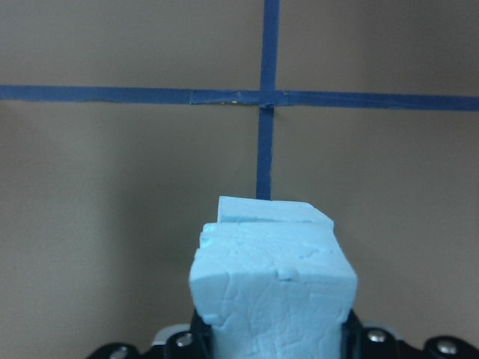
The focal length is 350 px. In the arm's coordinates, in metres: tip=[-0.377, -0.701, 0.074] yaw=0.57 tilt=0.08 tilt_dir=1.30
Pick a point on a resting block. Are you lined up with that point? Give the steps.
Resting block: at (273, 284)
Going straight down, the gripper lands at: (268, 305)
Error right in the picture ≈ -0.002 m
Error up in the picture ≈ 0.020 m
Picture right, in the arm's axes = (cos(yaw), sin(yaw)) = (cos(0.57), sin(0.57)) = (0.842, 0.540)
Picture up, in the arm's axes = (-sin(yaw), cos(yaw)) = (-0.540, 0.842)
Move = error right × picture right + error up × picture up = -0.002 × (0.842, 0.540) + 0.020 × (-0.540, 0.842) = (-0.012, 0.016) m
Goal = tip + move = (-0.377, -0.701) + (-0.012, 0.016) = (-0.389, -0.685) m
Distance to move = √((-0.012)² + 0.016²) = 0.02000 m
Lined up (within 0.02 m)? 0.02000 ≥ 0.02, so no
